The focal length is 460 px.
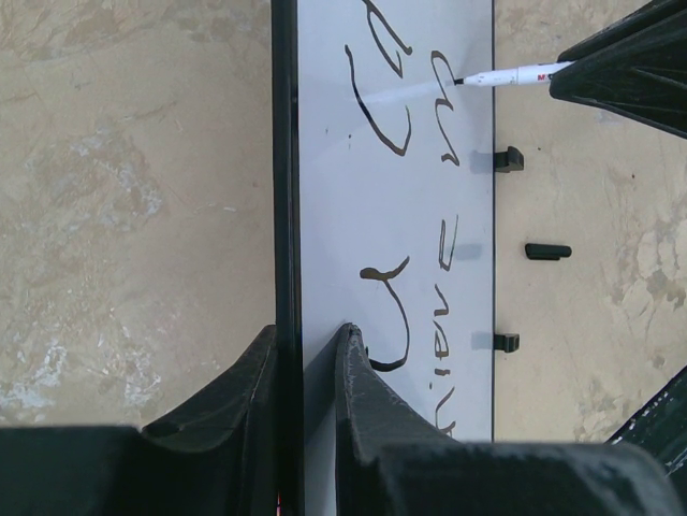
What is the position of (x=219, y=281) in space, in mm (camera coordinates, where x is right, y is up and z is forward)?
(-95, -18, 352)

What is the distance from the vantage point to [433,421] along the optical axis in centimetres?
23.5

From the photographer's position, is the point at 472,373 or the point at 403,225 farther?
the point at 472,373

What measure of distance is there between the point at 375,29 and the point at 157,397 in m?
0.300

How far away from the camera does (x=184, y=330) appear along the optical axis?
13.67 inches

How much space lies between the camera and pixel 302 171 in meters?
0.123

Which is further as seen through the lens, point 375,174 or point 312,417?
point 375,174

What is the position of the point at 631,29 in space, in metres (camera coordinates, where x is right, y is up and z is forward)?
(0.137, 0.108, 0.220)

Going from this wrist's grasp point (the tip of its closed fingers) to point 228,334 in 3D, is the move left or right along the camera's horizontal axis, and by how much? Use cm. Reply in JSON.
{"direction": "left", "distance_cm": 7.9}

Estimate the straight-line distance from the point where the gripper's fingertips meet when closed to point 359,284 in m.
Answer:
0.024

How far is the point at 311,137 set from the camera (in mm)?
128

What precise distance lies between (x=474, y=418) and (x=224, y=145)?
271 mm

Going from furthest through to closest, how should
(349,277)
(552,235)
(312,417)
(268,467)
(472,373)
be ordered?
1. (552,235)
2. (472,373)
3. (349,277)
4. (312,417)
5. (268,467)

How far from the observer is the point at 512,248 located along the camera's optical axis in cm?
40.8

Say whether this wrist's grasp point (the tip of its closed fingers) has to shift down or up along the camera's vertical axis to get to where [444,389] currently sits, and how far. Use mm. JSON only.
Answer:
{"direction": "down", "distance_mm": 47}

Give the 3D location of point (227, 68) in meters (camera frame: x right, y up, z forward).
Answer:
(-0.089, 0.145, 0.351)

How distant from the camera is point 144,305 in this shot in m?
0.340

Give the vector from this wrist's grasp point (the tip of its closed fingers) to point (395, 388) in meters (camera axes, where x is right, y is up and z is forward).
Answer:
(0.031, -0.027, 0.038)

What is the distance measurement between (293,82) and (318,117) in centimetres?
1.4

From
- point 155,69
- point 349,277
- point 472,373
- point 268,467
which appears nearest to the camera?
point 268,467

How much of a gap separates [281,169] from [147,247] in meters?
0.257

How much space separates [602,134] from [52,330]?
0.489m

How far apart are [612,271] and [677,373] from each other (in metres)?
0.129

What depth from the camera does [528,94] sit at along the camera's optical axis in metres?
0.408

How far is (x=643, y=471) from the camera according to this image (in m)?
0.032

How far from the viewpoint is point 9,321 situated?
0.321 meters

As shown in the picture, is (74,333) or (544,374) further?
(544,374)
